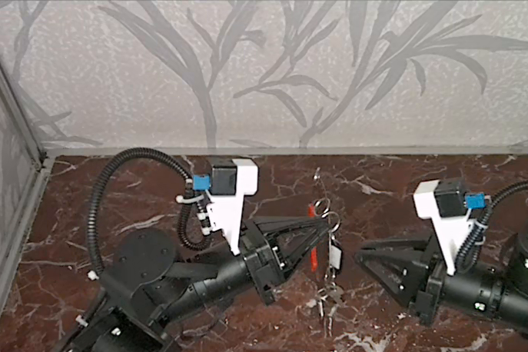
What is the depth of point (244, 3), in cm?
102.0
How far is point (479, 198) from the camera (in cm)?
54.5
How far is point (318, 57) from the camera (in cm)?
111.3
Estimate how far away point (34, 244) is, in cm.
109.1
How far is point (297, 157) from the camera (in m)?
1.245
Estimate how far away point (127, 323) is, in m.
0.564
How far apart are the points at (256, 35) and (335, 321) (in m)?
0.549
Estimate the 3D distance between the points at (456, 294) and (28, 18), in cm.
89.5
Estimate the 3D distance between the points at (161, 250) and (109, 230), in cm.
64.3
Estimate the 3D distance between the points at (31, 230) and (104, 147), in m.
0.260
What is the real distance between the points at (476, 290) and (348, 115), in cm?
71.3
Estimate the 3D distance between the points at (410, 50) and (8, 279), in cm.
88.2
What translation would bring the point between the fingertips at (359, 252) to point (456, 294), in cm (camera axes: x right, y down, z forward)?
9.1, 3.8, -6.1
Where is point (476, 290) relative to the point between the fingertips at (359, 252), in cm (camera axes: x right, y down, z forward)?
10.9, 3.2, -7.0
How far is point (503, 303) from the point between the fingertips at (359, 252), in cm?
16.0
